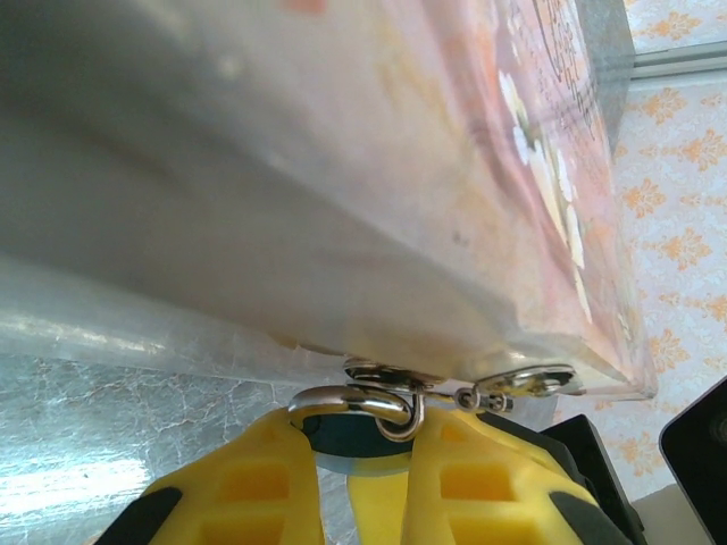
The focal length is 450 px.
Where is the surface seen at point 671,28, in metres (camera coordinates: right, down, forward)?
(0.426, -0.332, 0.601)

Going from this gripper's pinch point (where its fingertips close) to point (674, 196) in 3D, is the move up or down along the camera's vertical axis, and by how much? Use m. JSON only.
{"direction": "up", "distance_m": 0.143}

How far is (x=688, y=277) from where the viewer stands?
1.962ft

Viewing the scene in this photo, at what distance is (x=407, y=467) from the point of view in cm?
7.0

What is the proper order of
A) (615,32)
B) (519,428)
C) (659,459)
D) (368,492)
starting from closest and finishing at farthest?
1. (368,492)
2. (519,428)
3. (615,32)
4. (659,459)

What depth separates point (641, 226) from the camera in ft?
2.116

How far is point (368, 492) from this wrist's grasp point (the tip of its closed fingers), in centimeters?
2.3

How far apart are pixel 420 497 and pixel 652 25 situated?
0.761m

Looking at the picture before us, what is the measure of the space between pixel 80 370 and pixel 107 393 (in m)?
0.013

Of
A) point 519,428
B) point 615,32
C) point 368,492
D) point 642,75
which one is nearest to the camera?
point 368,492

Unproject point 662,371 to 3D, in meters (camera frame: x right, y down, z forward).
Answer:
(0.410, 0.132, 0.595)

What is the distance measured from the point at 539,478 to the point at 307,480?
0.035m

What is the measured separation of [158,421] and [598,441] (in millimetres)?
161

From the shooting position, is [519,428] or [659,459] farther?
[659,459]

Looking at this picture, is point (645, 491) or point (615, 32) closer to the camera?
point (615, 32)

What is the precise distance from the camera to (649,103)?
0.669m

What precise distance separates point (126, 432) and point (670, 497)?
7.21 inches

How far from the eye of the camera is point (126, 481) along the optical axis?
161mm

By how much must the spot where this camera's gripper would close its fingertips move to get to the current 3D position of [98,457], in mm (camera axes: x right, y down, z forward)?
(-90, 28, 58)

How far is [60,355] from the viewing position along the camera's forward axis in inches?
5.43

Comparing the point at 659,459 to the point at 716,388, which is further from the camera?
the point at 659,459

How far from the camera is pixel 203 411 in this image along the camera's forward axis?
181 millimetres

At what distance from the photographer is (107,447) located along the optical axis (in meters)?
0.153

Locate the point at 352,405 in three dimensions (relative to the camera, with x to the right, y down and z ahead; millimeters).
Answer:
(-1, 23, 78)

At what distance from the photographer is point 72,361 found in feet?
0.462

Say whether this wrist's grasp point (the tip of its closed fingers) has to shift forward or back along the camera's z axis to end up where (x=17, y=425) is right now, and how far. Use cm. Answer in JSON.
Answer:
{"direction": "forward", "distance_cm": 3.9}

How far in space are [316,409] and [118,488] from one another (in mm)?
122
